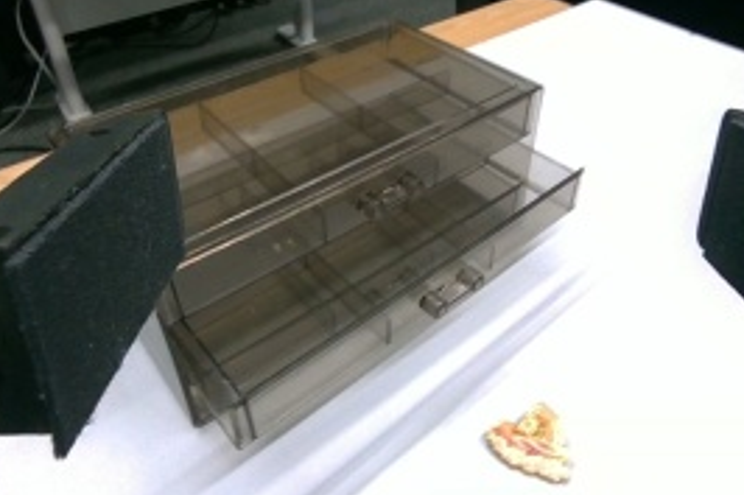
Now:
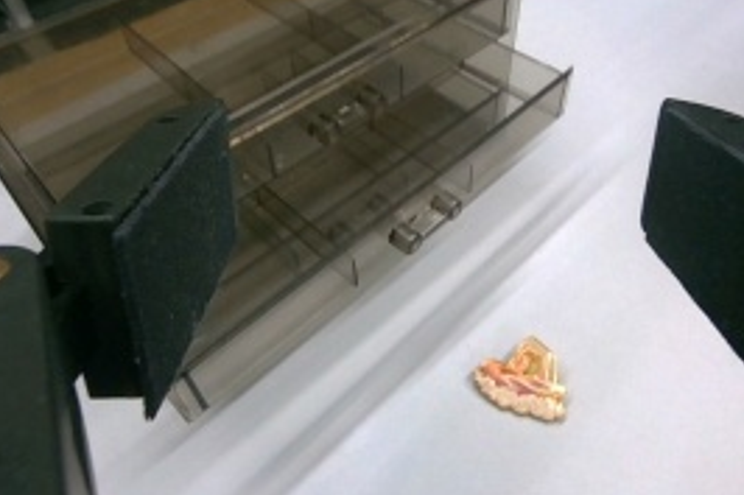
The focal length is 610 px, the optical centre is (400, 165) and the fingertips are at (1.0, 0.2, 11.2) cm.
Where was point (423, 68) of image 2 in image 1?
[454, 161]
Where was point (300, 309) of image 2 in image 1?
[340, 360]
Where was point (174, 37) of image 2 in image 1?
[243, 120]
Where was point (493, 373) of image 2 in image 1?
[505, 433]
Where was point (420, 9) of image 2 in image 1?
[455, 111]
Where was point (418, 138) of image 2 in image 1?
[447, 220]
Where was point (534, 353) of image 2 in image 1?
[543, 417]
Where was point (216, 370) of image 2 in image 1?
[269, 403]
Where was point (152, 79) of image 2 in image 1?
[221, 155]
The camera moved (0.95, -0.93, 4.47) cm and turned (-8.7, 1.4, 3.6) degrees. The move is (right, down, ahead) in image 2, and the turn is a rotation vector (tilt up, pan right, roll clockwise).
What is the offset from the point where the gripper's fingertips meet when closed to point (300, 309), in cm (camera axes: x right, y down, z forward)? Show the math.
Match in image 1: (340, 360)
Lens distortion: small
Without the rotation = (340, 360) rotated by (8.7, -1.4, -3.6) degrees = (336, 266)
Disparity in y = 266 - 309 = -43 px
Pixels from centre = 266 - 165 = 101 px
Depth = (focal length * move down - pixels from centre * move ahead) / disparity = (610 * (-0.93) - 101 * 4.47) / (-43) = (-567.3 - 451.47) / (-43) = -1018.77 / (-43) = 23.7 cm
Right of the camera = (x - centre x) * depth / focal length = (300 - 400) * 23.7 / 610 = -3.9 cm
Down from the camera = (y - centre y) * depth / focal length = (309 - 165) * 23.7 / 610 = 5.6 cm
Offset = (right, down, depth) - fingertips = (-3.9, 5.6, 23.7) - (1.0, 0.2, 11.2) = (-4.9, 5.4, 12.5) cm
Between the fingers? no
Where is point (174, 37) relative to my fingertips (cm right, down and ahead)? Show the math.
Match in image 1: (243, 120)
Lens distortion: small
Without the rotation = (243, 120) rotated by (8.7, -1.4, -3.6) degrees = (218, 35)
Disparity in x = 218 - 174 = 44 px
Pixels from centre = 218 - 400 = -182 px
Depth = (focal length * move right - pixels from centre * move ahead) / disparity = (610 * 0.95 - (-182) * 4.47) / 44 = (579.5 - (-813.54)) / 44 = 1393.04 / 44 = 31.7 cm
Right of the camera = (x - centre x) * depth / focal length = (174 - 400) * 31.7 / 610 = -11.7 cm
Down from the camera = (y - centre y) * depth / focal length = (37 - 165) * 31.7 / 610 = -6.7 cm
Offset = (right, down, depth) - fingertips = (-11.7, -6.7, 31.7) - (1.0, 0.2, 11.2) = (-12.7, -6.9, 20.5) cm
Between the fingers? no
